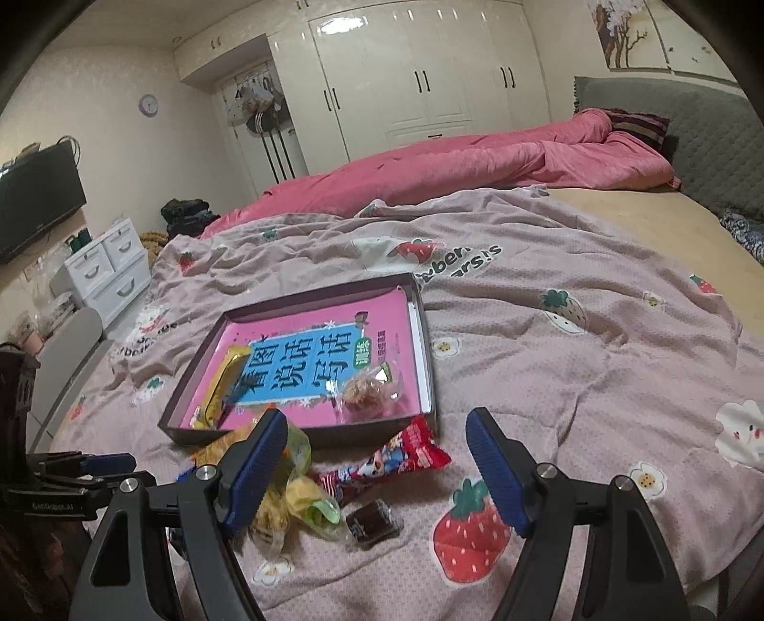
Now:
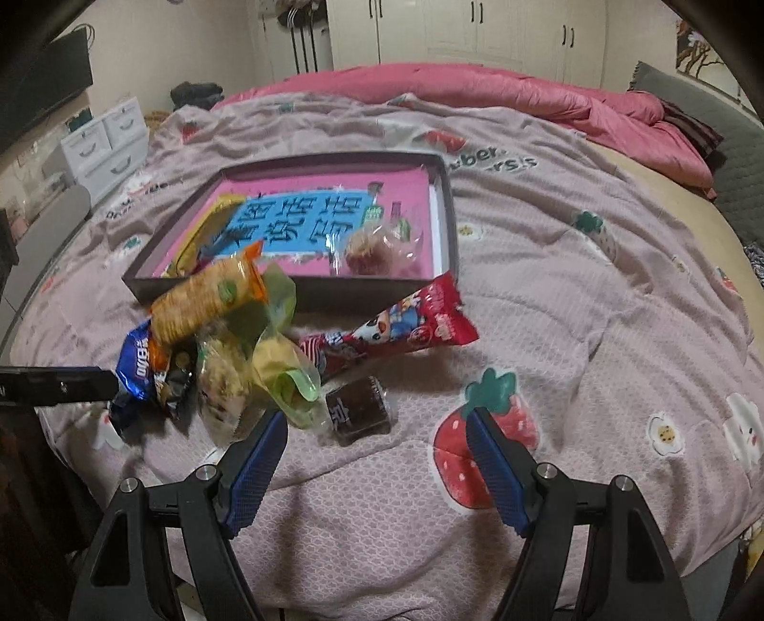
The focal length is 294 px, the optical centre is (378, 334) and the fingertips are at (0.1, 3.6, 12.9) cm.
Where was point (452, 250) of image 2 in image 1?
[429, 380]
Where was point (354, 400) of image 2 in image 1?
[367, 518]
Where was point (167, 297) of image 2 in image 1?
[207, 451]
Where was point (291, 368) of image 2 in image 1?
[316, 500]
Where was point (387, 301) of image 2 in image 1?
[382, 436]
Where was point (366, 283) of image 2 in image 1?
[363, 426]
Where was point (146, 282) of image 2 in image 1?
[182, 431]
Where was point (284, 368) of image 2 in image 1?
[311, 501]
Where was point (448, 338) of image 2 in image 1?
[427, 466]
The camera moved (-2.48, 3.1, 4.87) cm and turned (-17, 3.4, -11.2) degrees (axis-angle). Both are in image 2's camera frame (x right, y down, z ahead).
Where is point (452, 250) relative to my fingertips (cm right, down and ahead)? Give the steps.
Same point in image 1: (429, 380)
Lens distortion: too large to triangulate
Estimated depth ≈ 19.6 cm
Right of the camera ≈ 5.2 cm
Down from the camera ≈ -5.9 cm
From the fingertips = (right, down, depth) − fingertips = (5.2, -5.9, 19.6) − (0.1, 3.6, 12.9) = (5.1, -9.5, 6.7) cm
If I closed now, would that point be between the fingertips? no
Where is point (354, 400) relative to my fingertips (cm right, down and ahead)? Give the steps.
Same point in image 1: (367, 518)
Lens distortion: too large to triangulate
Estimated depth ≈ 14.2 cm
Right of the camera = (x − centre x) × depth ÷ focal length = (354 − 378) × 14.2 ÷ 294 = -1.2 cm
Down from the camera = (y − centre y) × depth ÷ focal length = (400 − 334) × 14.2 ÷ 294 = 3.2 cm
From the fingertips = (right, down, depth) − fingertips = (-1.2, 3.2, 14.2) − (0.1, 3.6, 12.9) = (-1.3, -0.4, 1.3) cm
If I closed now, would that point be between the fingertips? maybe
